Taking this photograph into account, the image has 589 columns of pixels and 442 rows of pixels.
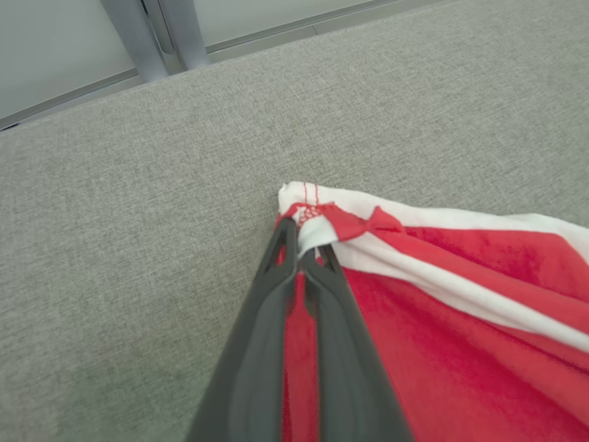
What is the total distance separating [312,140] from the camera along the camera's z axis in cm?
15.1

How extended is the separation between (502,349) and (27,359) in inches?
7.07

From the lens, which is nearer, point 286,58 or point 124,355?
point 124,355

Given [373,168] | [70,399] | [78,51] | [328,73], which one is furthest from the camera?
[78,51]

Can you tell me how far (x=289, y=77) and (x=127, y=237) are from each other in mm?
119

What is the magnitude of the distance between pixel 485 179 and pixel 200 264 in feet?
0.480

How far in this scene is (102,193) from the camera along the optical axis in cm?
13.1

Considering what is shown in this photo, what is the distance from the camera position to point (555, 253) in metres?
0.125

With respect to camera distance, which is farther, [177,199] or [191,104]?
[191,104]

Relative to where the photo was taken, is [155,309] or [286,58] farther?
[286,58]

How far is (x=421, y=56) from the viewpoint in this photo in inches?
7.16

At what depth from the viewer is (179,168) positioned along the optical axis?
13.9 centimetres

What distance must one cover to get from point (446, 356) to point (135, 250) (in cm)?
13.3

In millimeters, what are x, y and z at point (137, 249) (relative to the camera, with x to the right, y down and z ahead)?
(-65, 12, 124)

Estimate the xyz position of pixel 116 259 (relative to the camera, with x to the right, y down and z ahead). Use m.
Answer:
(-0.073, 0.016, 0.122)

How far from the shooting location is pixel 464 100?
0.561ft

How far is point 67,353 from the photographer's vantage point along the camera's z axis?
4.33 inches

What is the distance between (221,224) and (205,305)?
0.112ft

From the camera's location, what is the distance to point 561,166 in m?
0.163

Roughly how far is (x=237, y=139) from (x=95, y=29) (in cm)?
38.6

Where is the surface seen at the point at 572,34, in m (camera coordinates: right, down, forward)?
(0.206, -0.138, 0.208)

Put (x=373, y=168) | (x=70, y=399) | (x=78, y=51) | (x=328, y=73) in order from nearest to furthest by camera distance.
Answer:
(x=70, y=399) → (x=373, y=168) → (x=328, y=73) → (x=78, y=51)

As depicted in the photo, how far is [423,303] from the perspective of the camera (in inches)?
4.79
